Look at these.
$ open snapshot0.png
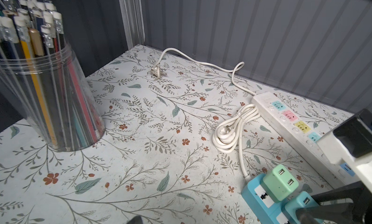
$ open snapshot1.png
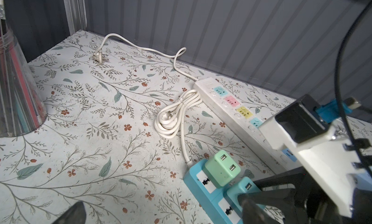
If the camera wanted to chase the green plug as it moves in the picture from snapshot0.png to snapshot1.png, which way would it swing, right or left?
left
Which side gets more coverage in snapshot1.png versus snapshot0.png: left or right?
right
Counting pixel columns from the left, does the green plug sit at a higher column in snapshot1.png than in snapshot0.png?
no
